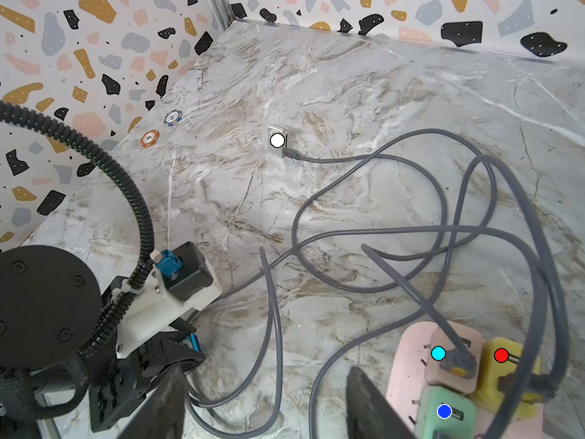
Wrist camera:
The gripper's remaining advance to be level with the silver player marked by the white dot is 0.355 m.
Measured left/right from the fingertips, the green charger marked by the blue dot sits 0.113 m to the right.
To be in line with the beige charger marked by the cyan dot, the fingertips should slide 0.121 m to the right.
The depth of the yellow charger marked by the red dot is 0.185 m.
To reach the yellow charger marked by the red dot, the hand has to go right.
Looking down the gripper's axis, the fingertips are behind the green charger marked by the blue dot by 0.049 m.
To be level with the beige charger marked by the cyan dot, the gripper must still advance 0.078 m.
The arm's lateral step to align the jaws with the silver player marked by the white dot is 0.015 m to the right.
